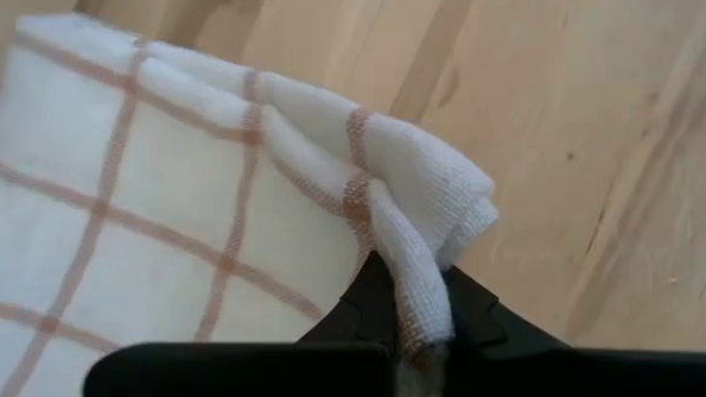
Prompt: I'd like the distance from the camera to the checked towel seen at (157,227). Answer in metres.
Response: 0.180 m, roughly.

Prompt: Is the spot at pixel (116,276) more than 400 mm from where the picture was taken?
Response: nope

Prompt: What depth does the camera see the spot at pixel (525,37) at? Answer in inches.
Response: It's 6.6 in away.

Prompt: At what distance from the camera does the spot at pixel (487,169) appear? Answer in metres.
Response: I'd estimate 0.168 m.

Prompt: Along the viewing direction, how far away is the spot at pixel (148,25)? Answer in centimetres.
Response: It's roughly 18.9 cm from the lens.

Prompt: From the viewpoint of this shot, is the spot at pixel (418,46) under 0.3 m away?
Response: yep

